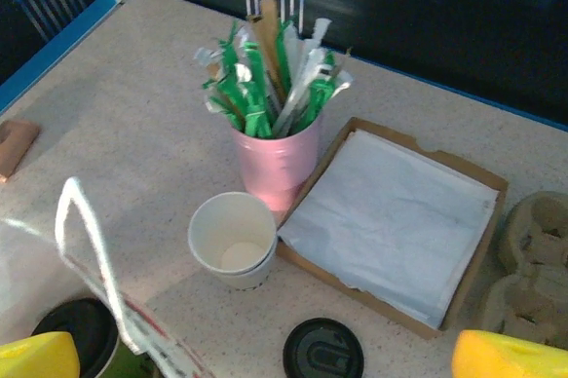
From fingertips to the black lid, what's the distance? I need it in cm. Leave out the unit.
34.8
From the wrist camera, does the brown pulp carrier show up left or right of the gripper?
right
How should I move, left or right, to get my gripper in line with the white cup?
left
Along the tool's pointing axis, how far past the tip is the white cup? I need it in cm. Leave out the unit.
34.6
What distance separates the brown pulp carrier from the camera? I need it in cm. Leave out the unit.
40.0
